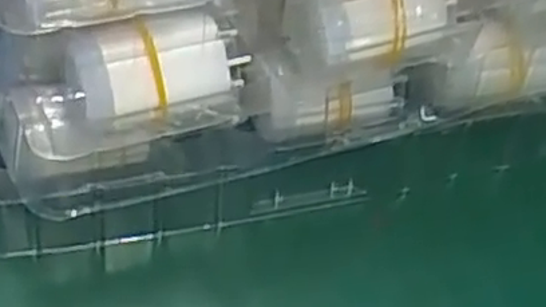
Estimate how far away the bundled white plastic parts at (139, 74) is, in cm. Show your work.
Edge pixels: (68, 81), (227, 47)
Actual size ~ 5.8 cm
Size in pixels = sqrt((227 - 68)**2 + (81 - 47)**2) = 163 px
Focal length ~ 860 px
Distance from the camera = focal length * actual size / size in pixels = 860 * 5.8 / 163 = 30.6 cm
